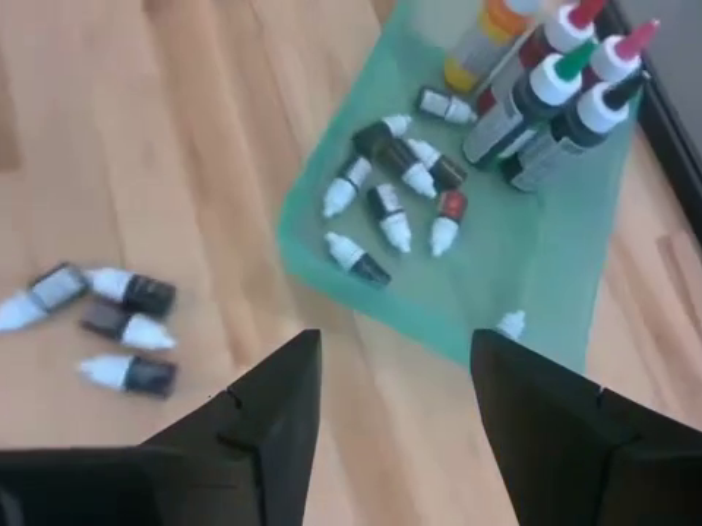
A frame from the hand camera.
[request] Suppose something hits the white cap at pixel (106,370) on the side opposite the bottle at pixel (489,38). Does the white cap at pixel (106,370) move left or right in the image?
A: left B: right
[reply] B
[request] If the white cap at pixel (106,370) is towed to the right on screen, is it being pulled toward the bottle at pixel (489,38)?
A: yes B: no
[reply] A
